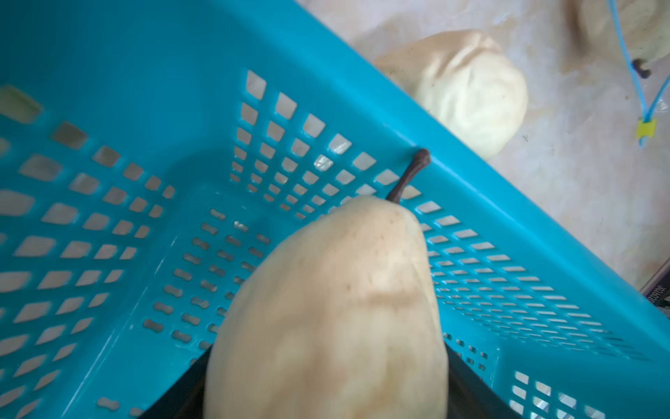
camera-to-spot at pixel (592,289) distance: 10.4 cm
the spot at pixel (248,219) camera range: 15.0 cm
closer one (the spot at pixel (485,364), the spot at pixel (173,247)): the spot at pixel (173,247)
